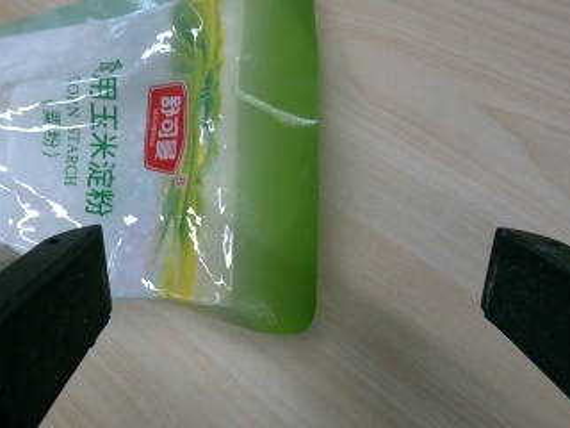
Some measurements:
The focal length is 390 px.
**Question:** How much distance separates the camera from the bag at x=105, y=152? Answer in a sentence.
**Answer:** The range from the camera to the bag at x=105, y=152 is 6.2 inches.

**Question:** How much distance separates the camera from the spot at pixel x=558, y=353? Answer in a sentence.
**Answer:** The range from the camera to the spot at pixel x=558, y=353 is 3.0 inches.

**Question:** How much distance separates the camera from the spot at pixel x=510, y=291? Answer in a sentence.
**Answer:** The range from the camera to the spot at pixel x=510, y=291 is 3.4 inches.

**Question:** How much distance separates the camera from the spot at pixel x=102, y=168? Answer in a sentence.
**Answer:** The range from the camera to the spot at pixel x=102, y=168 is 6.1 inches.

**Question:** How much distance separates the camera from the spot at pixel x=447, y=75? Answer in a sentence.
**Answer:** The range from the camera to the spot at pixel x=447, y=75 is 6.9 inches.

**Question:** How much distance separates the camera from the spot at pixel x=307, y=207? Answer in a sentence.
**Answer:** The range from the camera to the spot at pixel x=307, y=207 is 6.0 inches.

